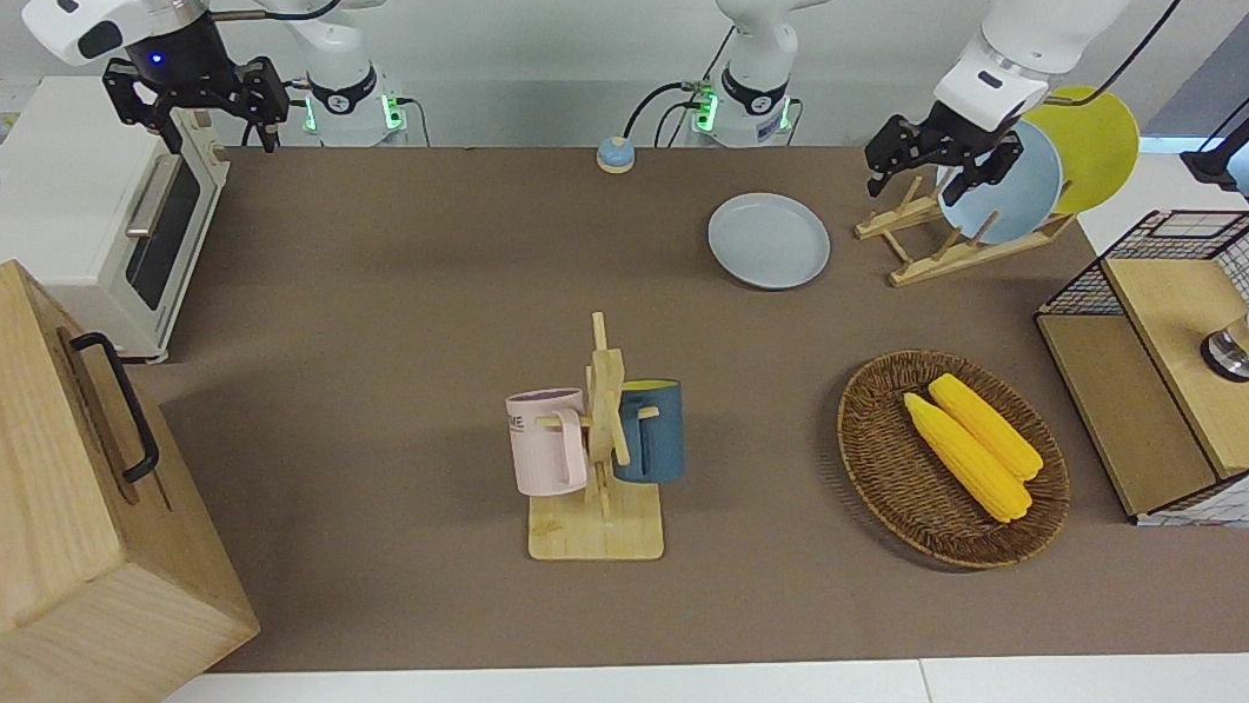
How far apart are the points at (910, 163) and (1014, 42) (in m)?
0.164
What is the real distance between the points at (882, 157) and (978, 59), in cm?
14.0
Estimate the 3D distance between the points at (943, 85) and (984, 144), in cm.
10.7
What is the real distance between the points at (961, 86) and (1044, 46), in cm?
7.0
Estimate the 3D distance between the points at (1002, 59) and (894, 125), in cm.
12.8
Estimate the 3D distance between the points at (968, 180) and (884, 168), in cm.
9.7
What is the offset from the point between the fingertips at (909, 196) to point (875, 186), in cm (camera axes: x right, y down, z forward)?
-4.9, -0.8, -2.0
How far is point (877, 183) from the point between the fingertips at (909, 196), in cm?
5.6
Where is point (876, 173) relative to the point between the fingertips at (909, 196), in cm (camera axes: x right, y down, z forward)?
-5.0, -2.3, -2.5
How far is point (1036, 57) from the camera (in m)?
0.640
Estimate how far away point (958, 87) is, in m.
0.660
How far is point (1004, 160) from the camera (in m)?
0.782
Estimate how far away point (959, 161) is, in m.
0.786
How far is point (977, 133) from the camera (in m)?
0.720
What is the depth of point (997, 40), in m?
0.655
